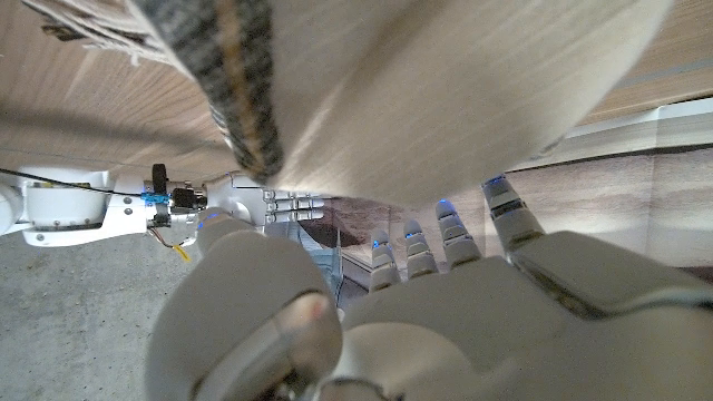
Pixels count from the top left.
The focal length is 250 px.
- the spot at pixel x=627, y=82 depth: 27.6 cm
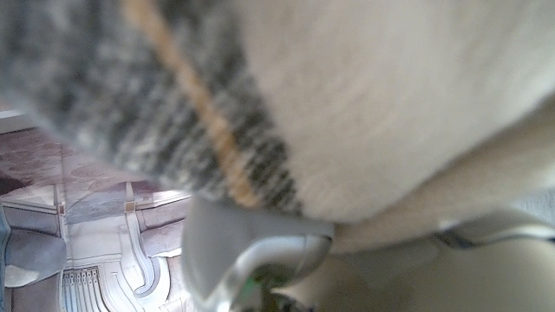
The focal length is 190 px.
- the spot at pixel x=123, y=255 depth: 48.7 cm
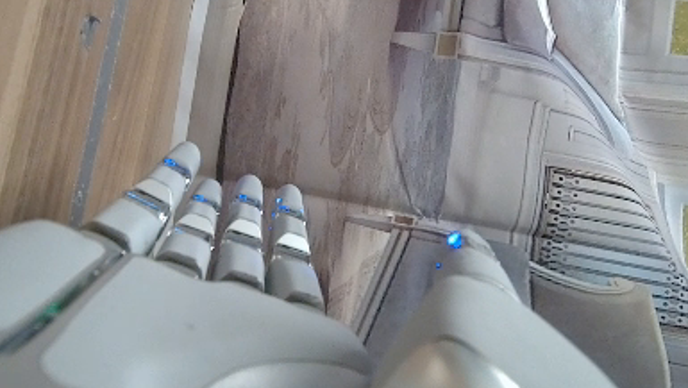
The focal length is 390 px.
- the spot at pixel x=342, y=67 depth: 42.8 cm
